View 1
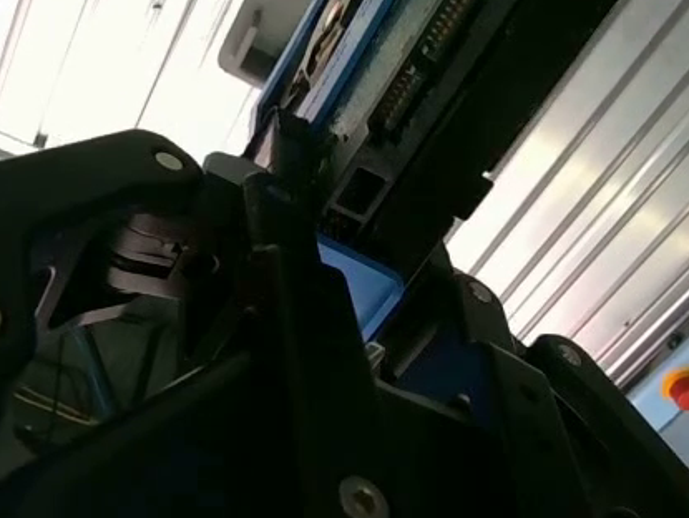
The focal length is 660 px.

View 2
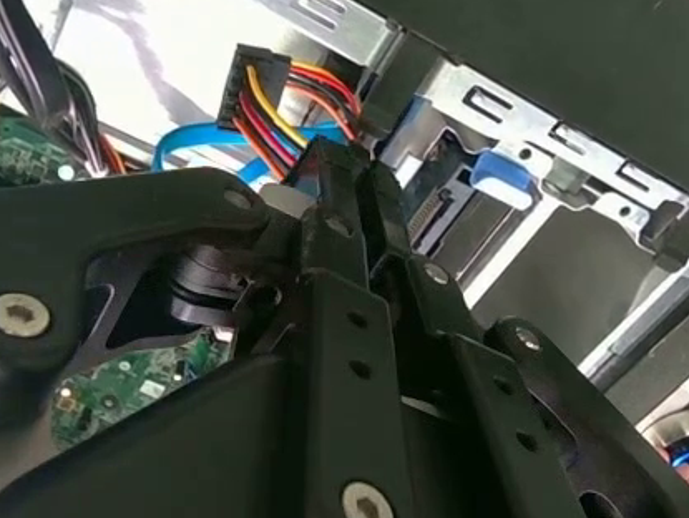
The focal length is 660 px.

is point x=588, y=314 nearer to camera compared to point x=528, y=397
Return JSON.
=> {"estimate": false}
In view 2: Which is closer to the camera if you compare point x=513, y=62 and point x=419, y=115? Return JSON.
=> {"estimate": "point x=513, y=62"}
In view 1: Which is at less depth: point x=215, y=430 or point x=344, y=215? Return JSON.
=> {"estimate": "point x=215, y=430"}
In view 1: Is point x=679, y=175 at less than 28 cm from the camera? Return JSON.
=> {"estimate": false}
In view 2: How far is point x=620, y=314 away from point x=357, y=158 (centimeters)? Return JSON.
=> {"estimate_cm": 9.9}
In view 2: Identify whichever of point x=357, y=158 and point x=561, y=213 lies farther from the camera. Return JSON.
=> {"estimate": "point x=561, y=213"}
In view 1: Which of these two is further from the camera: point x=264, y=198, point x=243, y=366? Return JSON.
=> {"estimate": "point x=264, y=198"}
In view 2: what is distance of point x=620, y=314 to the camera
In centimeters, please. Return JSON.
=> {"estimate_cm": 20.4}
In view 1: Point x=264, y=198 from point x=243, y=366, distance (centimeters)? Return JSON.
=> {"estimate_cm": 3.8}
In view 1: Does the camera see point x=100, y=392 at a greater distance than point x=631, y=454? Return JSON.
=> {"estimate": true}
